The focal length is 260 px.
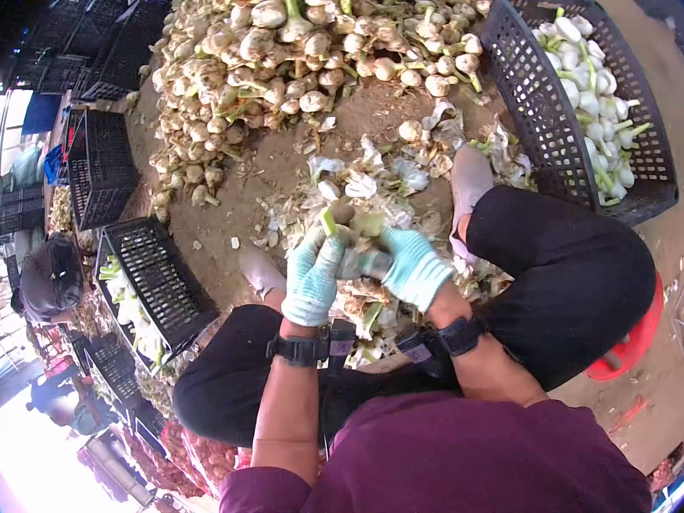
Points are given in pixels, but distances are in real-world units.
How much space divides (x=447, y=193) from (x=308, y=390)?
1.523 feet

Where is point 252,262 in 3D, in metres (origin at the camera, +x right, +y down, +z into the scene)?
(-0.224, 0.015, 0.632)

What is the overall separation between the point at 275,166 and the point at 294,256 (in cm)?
40.3

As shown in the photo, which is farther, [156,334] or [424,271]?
[156,334]

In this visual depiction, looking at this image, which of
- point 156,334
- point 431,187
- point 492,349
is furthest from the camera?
point 156,334

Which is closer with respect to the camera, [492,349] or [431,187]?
[492,349]

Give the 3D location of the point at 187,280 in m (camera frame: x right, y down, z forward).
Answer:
(-0.500, 0.073, 0.742)

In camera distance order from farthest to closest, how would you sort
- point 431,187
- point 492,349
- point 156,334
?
point 156,334
point 431,187
point 492,349

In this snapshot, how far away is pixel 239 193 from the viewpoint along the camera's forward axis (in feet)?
2.117

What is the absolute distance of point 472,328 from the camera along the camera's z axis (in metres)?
0.239

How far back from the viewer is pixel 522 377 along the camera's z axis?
0.706 ft

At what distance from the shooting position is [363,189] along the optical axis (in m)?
0.511

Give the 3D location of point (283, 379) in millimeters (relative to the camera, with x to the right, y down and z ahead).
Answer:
(-68, 139, 272)

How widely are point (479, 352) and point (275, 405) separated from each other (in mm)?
237

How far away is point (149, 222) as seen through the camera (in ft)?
2.407

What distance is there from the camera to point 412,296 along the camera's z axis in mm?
256

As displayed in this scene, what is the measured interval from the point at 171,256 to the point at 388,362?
74.6 cm

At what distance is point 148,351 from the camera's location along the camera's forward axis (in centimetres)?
60.7

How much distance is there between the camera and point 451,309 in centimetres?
24.3

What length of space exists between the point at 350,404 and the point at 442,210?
438 mm

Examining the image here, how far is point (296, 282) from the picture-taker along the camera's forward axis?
27.0cm

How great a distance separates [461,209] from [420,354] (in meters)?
0.308
